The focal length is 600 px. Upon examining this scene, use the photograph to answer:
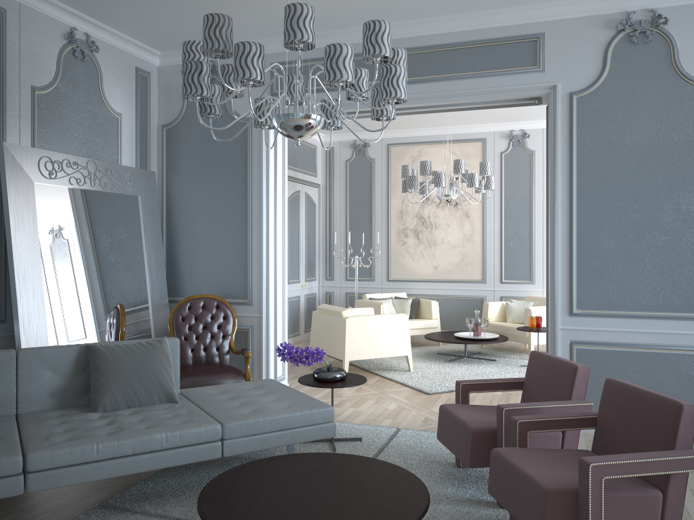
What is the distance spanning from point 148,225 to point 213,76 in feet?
4.16

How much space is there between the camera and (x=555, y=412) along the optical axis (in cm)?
272

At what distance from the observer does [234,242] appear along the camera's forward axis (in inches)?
184

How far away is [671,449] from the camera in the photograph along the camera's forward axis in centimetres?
211

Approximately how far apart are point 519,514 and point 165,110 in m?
4.01

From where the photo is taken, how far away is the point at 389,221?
315 inches

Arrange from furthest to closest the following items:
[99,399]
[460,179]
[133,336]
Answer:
[460,179], [133,336], [99,399]

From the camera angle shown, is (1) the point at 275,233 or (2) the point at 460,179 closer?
(1) the point at 275,233

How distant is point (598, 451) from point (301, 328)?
5.50m

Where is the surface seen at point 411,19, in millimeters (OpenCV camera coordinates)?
(439, -1574, 4117)

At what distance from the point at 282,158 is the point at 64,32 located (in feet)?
5.67

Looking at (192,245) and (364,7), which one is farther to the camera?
(192,245)

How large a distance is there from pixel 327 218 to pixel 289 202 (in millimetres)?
1032

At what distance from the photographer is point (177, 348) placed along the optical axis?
3339 millimetres

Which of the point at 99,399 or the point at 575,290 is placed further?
the point at 575,290

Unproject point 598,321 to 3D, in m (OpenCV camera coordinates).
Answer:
(1.59, 0.46, 3.82)

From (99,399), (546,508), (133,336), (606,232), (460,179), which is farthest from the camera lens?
(460,179)

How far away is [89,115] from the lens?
4176mm

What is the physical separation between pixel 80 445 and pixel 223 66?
1805mm

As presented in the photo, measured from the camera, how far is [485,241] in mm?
7609

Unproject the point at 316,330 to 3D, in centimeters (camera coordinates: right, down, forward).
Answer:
(-30, 81, 600)

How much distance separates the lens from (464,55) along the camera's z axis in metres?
4.09

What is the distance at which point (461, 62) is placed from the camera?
4.09 metres
